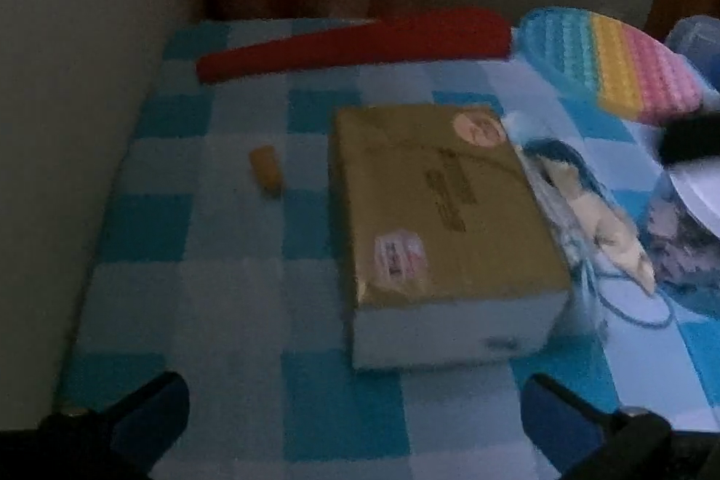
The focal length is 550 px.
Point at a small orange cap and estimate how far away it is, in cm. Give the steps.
Location: (265, 170)
Opposite edges: (259, 147), (275, 196)
Size in the image = √((275 - 259)² + (196 - 147)²) = 52 px
Real size ≈ 3.2 cm
Distance from the camera = focal length × real size / size in the image = 550 × 3.2 / 52 = 33.8 cm
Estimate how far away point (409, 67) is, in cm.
42.9
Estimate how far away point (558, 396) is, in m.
0.114
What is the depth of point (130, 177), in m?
0.326
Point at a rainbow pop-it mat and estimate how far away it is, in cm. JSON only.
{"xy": [609, 64], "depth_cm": 44.8}
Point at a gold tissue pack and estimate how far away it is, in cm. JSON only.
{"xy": [438, 228], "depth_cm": 22.7}
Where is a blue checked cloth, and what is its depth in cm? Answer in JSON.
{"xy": [231, 344], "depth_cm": 25.2}
